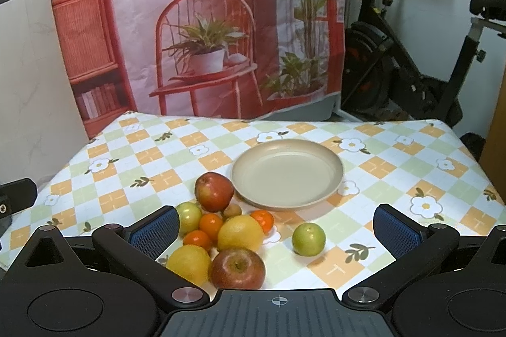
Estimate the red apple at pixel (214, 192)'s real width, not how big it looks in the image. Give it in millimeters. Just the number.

62

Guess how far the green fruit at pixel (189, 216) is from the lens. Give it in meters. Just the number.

0.416

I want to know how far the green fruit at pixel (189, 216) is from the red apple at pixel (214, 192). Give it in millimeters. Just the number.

53

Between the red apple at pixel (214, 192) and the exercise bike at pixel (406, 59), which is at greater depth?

exercise bike

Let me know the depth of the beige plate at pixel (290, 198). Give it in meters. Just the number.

0.486

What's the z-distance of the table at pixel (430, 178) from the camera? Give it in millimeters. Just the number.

497

